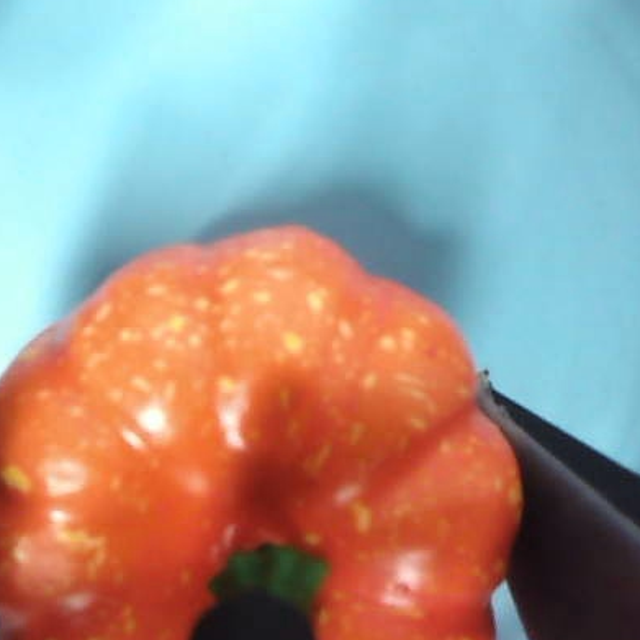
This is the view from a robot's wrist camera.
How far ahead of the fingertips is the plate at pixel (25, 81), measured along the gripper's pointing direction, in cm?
3.8 cm
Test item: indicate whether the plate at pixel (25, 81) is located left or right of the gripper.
left
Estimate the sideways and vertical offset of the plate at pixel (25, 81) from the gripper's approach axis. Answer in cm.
4.3 cm left and 5.2 cm up
